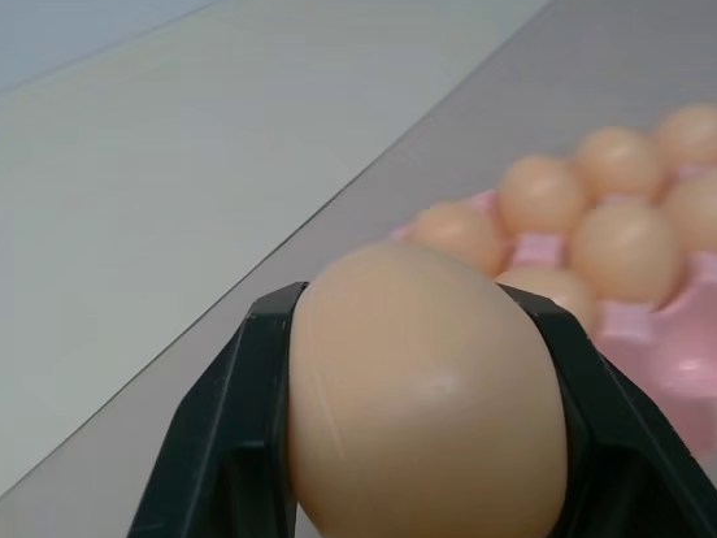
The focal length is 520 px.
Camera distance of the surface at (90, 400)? 0.206 m.
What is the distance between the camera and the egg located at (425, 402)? 0.060 m.
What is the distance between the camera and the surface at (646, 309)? 0.185 m.
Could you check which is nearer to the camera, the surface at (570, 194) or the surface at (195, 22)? The surface at (570, 194).
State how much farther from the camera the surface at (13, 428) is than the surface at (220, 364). 0.130 m.
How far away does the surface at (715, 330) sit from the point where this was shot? 0.184 m.
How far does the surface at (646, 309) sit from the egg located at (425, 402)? 0.158 m.
